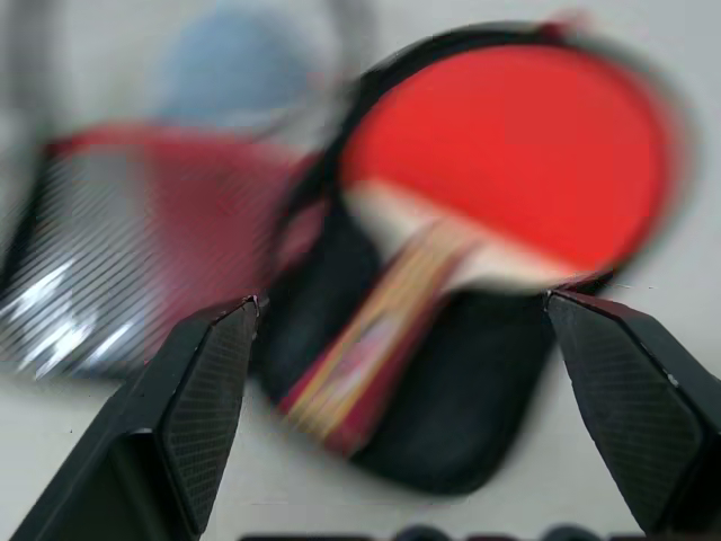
the spot at (518, 242) depth estimate - 22 centimetres.
the spot at (192, 418) depth estimate - 7 centimetres.
the spot at (649, 422) depth estimate - 7 centimetres.
